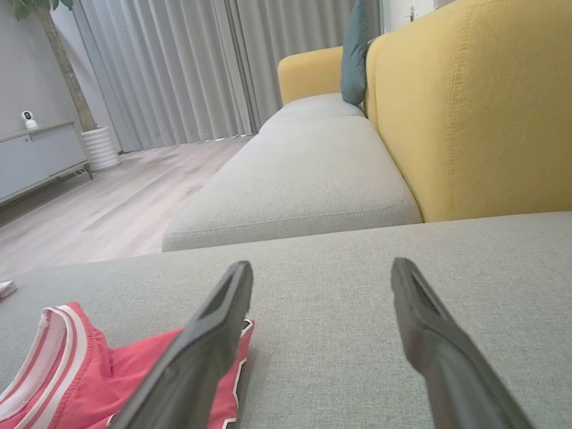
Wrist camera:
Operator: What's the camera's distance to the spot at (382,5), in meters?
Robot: Roughly 3.28 m.
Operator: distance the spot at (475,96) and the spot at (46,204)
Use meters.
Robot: Roughly 2.94 m.
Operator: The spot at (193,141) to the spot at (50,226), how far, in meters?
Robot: Roughly 2.16 m.
